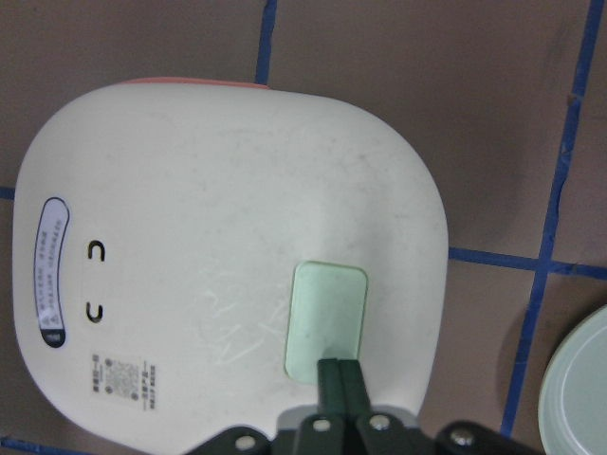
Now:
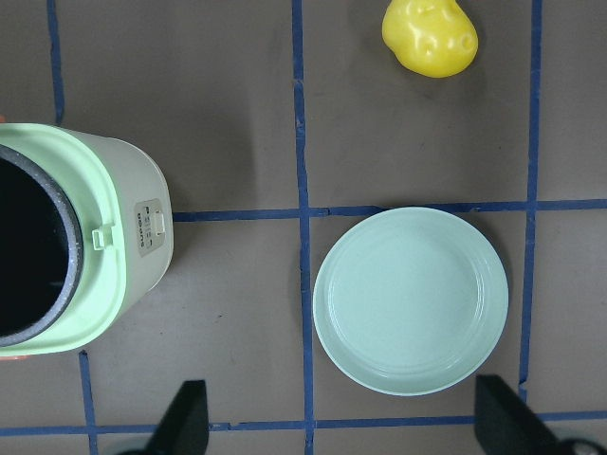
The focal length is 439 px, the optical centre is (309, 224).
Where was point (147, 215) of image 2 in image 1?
hidden
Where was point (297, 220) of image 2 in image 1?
[532, 273]
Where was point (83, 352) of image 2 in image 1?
hidden
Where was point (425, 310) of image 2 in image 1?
out of view
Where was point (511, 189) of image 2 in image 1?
out of view
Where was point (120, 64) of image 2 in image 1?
[351, 39]
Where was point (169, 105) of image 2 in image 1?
[401, 101]
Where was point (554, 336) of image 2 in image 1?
out of view
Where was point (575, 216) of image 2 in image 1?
out of view
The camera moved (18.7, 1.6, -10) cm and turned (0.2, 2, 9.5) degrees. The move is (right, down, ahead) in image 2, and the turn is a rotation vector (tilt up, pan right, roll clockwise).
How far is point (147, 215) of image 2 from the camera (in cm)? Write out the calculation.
Same point in image 1: hidden, so can't triangulate
Depth by eye: about 36.3 cm
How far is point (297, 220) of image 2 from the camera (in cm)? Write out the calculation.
Same point in image 1: (532, 273)
Lens distortion: small
Corrected for the turn = (532, 273) rotated by (-0.2, -2, -9.5) degrees = (518, 238)
Parallax in x = 518 - 297 = 221 px
Pixels from centre = 518 - 309 = 209 px
Depth = (focal length * move right - pixels from centre * move ahead) / parallax = (439 * 18.7 - 209 * (-10)) / 221 = (8209.3 - (-2090)) / 221 = 10299.3 / 221 = 46.6 cm
